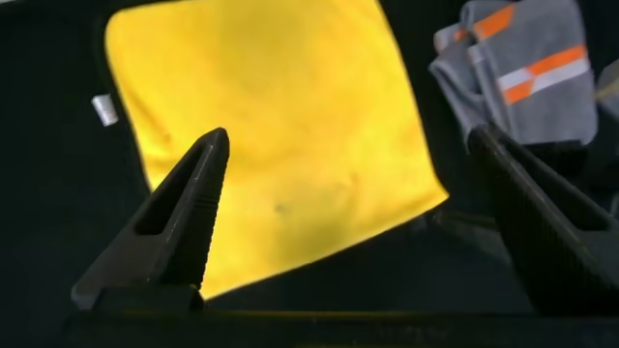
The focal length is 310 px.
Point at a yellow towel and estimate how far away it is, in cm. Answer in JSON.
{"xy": [280, 126], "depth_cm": 30.4}
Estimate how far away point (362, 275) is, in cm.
32.5
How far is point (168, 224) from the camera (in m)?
0.08
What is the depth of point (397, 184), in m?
0.33
